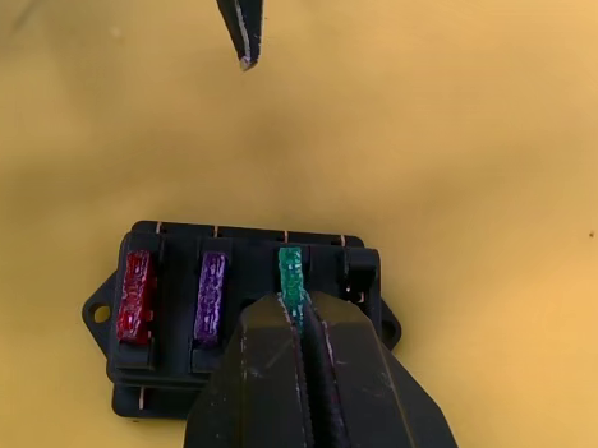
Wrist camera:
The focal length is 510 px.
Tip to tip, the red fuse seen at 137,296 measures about 22 millimetres.
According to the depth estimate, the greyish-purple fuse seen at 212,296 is 116 millimetres from the camera.
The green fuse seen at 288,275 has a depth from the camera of 107 millimetres.
